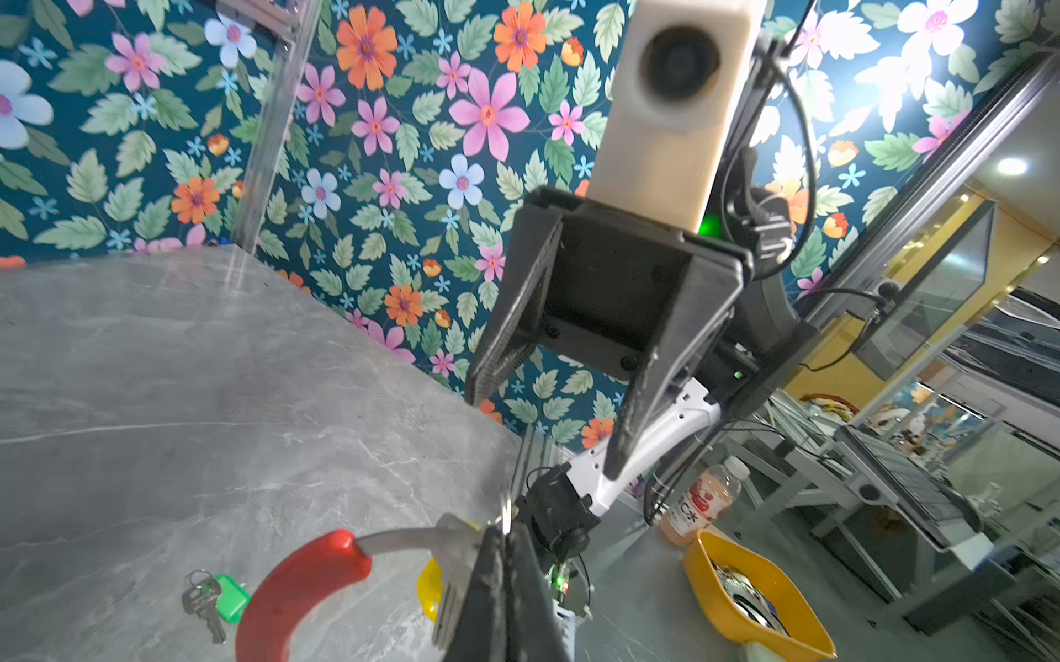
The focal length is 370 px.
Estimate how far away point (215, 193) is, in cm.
70.1
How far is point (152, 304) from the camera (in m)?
0.536
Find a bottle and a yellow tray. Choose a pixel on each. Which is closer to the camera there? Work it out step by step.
Bottle: at (712, 492), depth ≈ 69.3 cm
Yellow tray: at (741, 626), depth ≈ 58.0 cm
Compare the depths: 58.0 < 69.3
Closer: yellow tray
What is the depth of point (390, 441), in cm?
57.0
